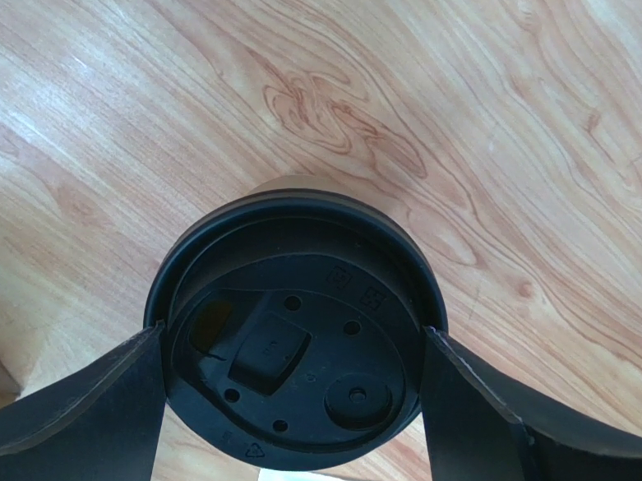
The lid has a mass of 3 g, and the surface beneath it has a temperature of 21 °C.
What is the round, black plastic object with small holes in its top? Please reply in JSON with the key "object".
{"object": "cup lid"}
Any idea how wide the black lid near (296, 345) is?
0.076 metres
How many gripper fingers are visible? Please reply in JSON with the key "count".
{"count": 2}
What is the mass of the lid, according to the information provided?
3 g
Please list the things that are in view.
A cup with a black plastic lid, a wood-grain surface and two dark gripper fingers are in view.
